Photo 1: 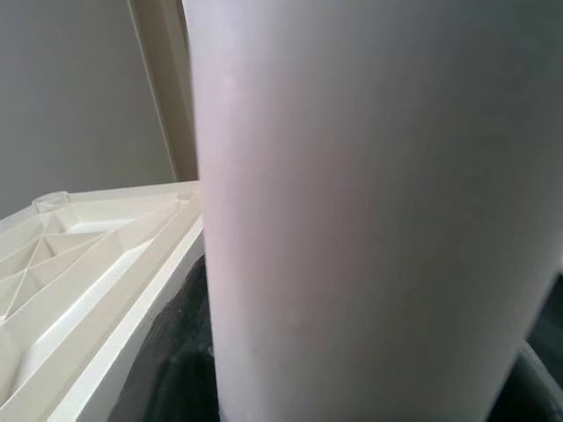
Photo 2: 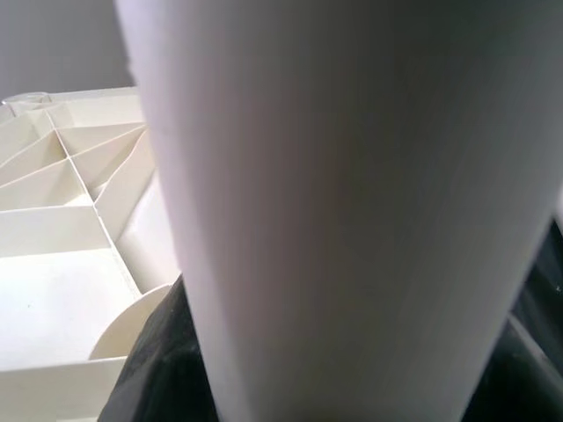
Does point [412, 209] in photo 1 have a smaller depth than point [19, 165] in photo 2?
yes

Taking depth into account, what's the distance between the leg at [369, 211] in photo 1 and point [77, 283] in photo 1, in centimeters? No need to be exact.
42 cm

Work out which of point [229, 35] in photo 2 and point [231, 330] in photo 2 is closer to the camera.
point [229, 35] in photo 2

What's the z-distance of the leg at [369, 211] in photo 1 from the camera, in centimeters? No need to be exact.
5 cm

